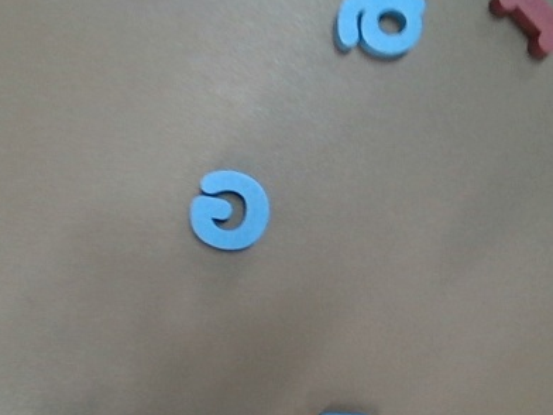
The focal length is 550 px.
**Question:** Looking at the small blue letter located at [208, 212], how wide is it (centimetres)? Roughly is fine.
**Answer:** 3

